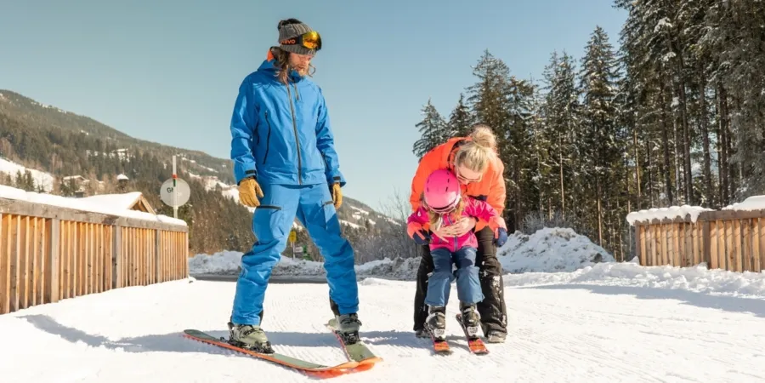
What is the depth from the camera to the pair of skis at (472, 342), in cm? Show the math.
Edges: (433, 349), (488, 350)
Real size across the view ≈ 32.7 cm
Apparent size = √((488 − 433)² + (350 − 349)²) = 55 px
Focal length ≈ 520 px
Distance from the camera = focal length × real size ÷ apparent size = 520 × 32.7 ÷ 55 = 309.2 cm
